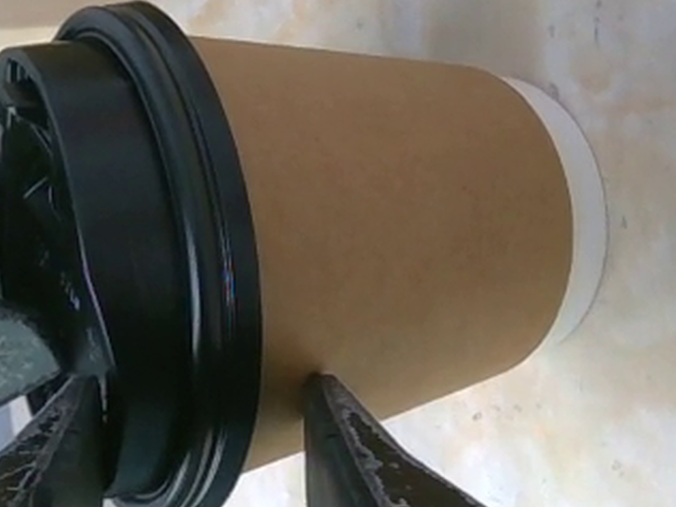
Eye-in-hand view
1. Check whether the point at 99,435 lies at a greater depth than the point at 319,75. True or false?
False.
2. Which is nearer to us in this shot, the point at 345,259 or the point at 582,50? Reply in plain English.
The point at 345,259 is closest.
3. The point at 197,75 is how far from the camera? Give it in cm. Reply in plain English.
It's about 14 centimeters away.
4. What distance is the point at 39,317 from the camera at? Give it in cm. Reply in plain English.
I'd estimate 15 centimeters.
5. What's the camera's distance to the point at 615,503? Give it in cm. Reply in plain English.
Roughly 19 centimeters.
